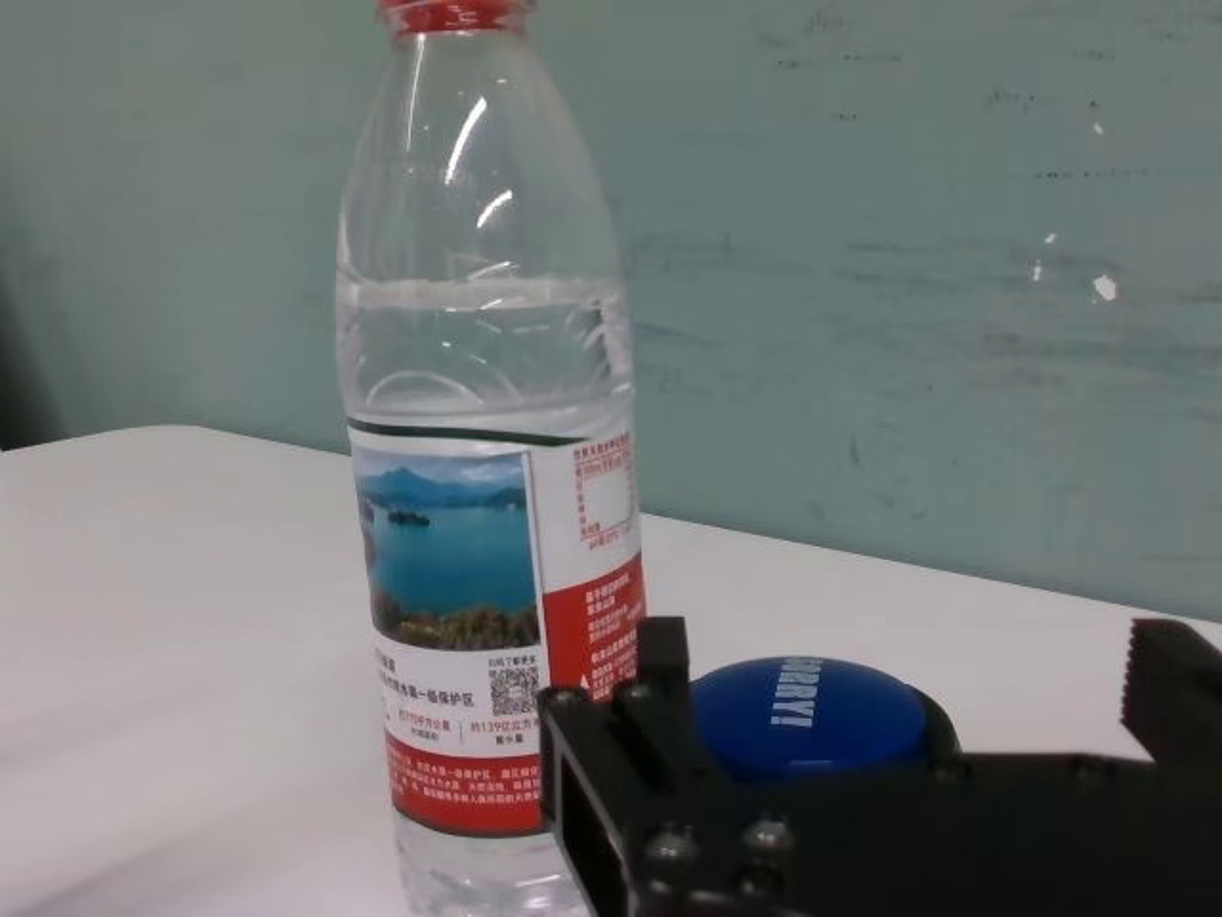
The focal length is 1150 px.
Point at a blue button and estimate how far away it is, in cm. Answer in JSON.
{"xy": [787, 717], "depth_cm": 29.3}
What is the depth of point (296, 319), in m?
0.793
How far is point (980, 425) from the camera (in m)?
0.485
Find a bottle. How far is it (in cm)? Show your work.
Location: (482, 310)
Edge pixels: (353, 462), (631, 448)
Apparent size = √((631 - 353)² + (462 - 448)²) = 278 px
Physical size ≈ 5.9 cm
Distance from the camera = focal length × physical size / apparent size = 1150 × 5.9 / 278 = 24.4 cm
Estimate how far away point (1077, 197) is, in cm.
44.0
